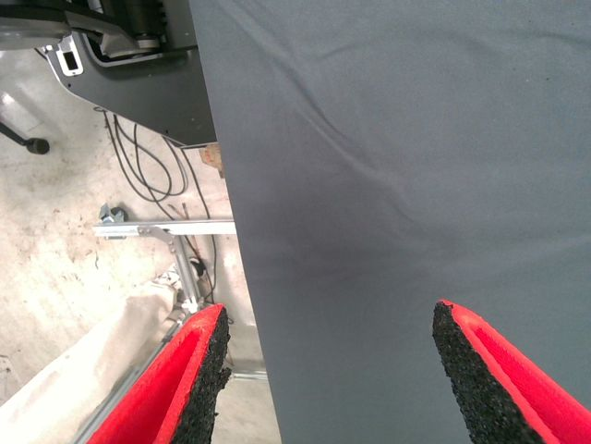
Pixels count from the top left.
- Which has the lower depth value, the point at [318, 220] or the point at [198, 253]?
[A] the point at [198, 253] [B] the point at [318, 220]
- [B] the point at [318, 220]
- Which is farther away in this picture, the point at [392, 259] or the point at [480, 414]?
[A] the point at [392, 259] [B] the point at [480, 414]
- [A] the point at [392, 259]
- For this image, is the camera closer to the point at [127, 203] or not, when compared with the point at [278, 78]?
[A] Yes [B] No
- [B] No
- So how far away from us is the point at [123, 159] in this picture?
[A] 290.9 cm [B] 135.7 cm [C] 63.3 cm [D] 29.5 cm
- [B] 135.7 cm
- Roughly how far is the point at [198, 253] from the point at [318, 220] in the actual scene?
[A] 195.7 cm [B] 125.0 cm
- [B] 125.0 cm
